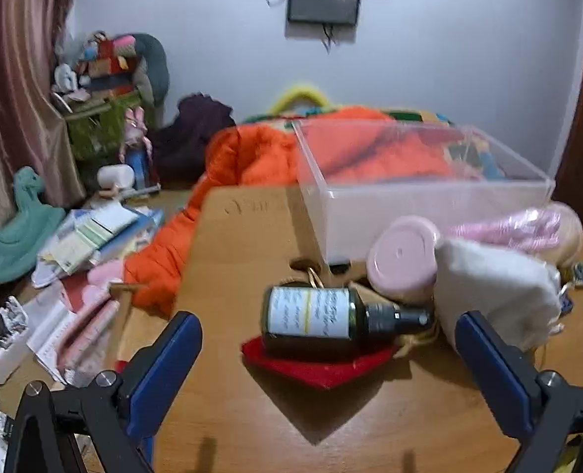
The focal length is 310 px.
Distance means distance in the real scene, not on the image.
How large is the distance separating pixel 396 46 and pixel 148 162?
5.027 ft

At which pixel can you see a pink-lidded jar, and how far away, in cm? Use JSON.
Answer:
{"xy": [404, 261], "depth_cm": 19.5}

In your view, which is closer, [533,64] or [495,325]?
[495,325]

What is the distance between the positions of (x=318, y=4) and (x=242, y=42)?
50.0 cm

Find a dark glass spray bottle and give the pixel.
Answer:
(329, 320)

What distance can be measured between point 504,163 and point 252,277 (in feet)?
1.056

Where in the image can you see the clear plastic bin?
(408, 199)

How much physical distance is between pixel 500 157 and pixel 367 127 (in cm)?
17.6

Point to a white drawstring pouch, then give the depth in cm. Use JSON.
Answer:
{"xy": [493, 293], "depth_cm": 13.9}

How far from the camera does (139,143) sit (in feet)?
3.242

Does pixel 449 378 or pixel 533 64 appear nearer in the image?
pixel 449 378

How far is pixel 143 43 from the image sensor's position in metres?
1.374

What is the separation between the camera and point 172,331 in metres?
0.096

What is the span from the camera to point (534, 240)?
150mm

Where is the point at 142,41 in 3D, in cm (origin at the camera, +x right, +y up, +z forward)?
(-92.6, 111.8, 136.9)

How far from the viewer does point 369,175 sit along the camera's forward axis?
375 millimetres

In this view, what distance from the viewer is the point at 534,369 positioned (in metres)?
0.058

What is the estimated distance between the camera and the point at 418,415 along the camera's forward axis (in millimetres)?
149

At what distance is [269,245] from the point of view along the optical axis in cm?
27.6

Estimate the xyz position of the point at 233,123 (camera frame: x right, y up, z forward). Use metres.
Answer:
(-0.253, 0.474, 1.212)

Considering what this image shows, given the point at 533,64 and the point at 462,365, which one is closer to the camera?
the point at 462,365
